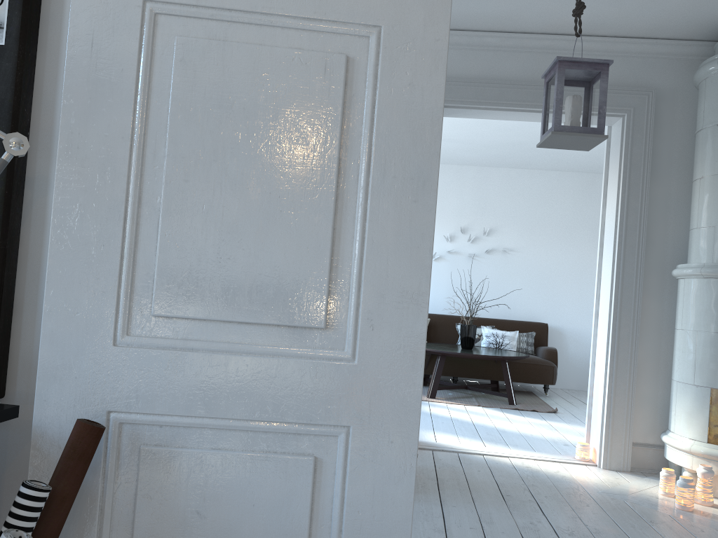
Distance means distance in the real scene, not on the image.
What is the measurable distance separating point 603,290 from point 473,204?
13.3 feet

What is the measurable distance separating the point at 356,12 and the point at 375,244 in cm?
42

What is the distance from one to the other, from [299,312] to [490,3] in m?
3.28

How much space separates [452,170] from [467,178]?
8.6 inches

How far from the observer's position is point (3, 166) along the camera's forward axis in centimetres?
107

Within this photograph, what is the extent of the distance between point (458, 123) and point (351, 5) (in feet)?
17.7

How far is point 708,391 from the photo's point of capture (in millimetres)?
3553

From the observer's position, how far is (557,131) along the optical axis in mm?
2507

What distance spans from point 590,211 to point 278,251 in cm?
765

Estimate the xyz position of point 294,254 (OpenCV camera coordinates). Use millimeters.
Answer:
(-114, -46, 1097)

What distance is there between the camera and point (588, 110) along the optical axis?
2.51m

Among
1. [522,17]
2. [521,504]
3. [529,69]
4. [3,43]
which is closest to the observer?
[3,43]

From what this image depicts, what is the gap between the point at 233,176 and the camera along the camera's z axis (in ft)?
3.58

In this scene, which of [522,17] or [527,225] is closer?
[522,17]

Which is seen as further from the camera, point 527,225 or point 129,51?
point 527,225

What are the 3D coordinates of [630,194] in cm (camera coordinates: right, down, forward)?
(178, -56, 407)

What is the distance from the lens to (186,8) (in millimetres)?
1092

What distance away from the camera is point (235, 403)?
42.7 inches

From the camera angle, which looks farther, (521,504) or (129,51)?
(521,504)

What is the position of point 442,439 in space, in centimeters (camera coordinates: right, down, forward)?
(61, 116, 453)

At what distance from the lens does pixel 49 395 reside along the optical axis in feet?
3.48

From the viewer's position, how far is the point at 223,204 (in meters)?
1.09

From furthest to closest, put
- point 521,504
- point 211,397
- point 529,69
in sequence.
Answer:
point 529,69, point 521,504, point 211,397
